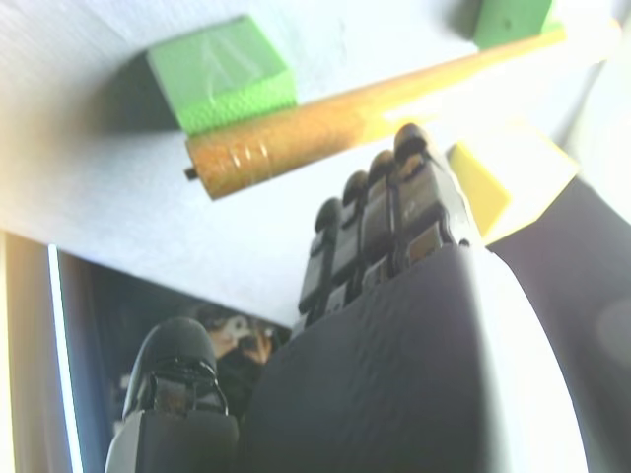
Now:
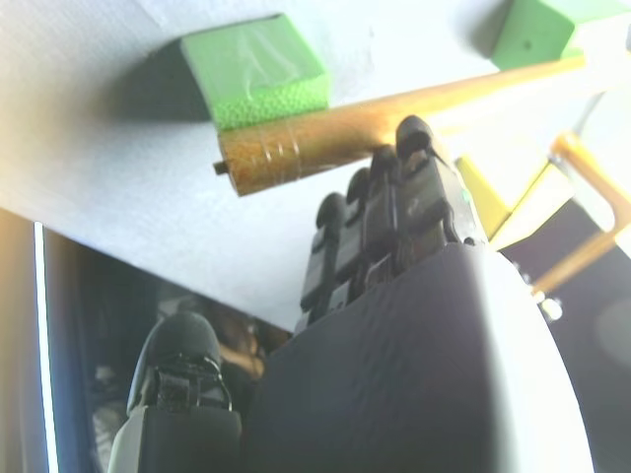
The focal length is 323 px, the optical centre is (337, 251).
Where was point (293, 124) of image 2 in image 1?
[258, 124]
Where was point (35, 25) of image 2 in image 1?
[6, 50]
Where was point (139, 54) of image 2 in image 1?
[110, 69]
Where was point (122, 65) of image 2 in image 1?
[95, 81]
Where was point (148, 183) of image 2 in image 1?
[137, 194]
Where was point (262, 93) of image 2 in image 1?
[225, 95]
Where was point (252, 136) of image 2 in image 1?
[218, 139]
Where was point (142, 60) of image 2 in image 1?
[114, 75]
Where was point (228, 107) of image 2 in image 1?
[192, 113]
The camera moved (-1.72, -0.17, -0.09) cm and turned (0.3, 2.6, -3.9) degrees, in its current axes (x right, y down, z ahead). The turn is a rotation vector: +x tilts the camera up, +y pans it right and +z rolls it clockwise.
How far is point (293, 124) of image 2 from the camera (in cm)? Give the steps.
In image 1: (258, 124)
Lens distortion: small
Corrected for the turn = (258, 124) rotated by (-0.3, -2.6, 3.9) degrees = (251, 119)
Shift in x = 251 − 293 = -42 px
Pixels from centre = 251 − 337 = -86 px
Depth = (focal length × move right − pixels from centre × move ahead) / shift = (323 × (-1.72) − (-86) × (-0.09)) / (-42) = (-555.56 − 7.74) / (-42) = -563.3 / (-42) = 13.4 cm
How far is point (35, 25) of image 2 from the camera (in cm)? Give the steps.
In image 1: (6, 50)
Lens distortion: too large to triangulate
Depth ≈ 12.7 cm
